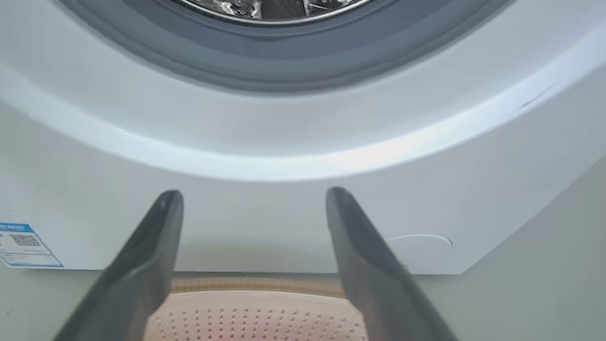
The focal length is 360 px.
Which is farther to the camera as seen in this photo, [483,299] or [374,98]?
[483,299]

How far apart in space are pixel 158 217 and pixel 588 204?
2.689 ft

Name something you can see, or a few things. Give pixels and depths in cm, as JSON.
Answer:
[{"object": "blue sticker", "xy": [14, 243], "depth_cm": 38.3}, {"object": "basket", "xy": [251, 313], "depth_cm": 37.5}]

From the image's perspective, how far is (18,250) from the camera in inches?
15.55

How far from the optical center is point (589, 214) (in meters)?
0.684

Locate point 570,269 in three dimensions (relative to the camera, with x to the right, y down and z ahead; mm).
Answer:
(413, 154, 602)

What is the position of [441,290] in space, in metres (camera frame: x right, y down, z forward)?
(0.196, 0.171, 0.541)

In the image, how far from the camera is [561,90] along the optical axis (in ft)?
0.897

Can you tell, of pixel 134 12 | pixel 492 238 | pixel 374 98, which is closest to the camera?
pixel 134 12

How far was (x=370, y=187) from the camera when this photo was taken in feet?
1.136

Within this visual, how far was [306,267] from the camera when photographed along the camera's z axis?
1.551 feet

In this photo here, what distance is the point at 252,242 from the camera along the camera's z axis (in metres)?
0.414

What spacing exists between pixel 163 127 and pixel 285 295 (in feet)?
0.637

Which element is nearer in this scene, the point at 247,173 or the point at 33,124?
the point at 33,124

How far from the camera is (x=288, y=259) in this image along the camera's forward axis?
45.2 centimetres

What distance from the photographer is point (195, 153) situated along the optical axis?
1.023 ft

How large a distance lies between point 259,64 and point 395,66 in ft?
0.313

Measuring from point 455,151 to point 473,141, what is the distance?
0.015 metres
